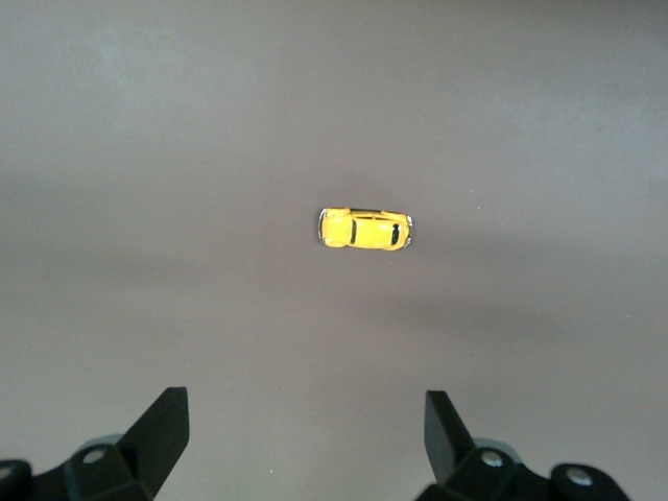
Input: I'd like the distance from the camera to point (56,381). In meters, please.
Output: Looks like 0.554 m.
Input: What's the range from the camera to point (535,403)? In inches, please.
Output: Depth: 22.6 in.
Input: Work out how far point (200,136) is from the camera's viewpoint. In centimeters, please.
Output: 47.1 cm.
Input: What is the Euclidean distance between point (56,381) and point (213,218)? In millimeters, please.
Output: Roughly 328 mm in a straight line.
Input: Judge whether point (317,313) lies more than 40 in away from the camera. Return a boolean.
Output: False
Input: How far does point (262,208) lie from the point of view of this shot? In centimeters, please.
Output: Maybe 49.5 cm.
